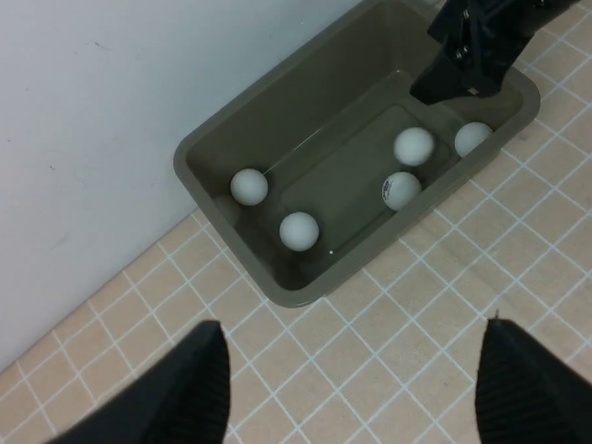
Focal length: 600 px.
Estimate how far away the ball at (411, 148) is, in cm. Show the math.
True size ≈ 4.0 cm
Opposite edges: (404, 164), (422, 128)
Size in pixels = √((422 − 404)² + (164 − 128)²) = 40 px
Distance from the camera = focal length × true size / size in pixels = 600 × 4.0 / 40 = 60.0 cm
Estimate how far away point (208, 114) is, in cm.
60.6
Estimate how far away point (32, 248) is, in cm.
56.8
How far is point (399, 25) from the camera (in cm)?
64.1
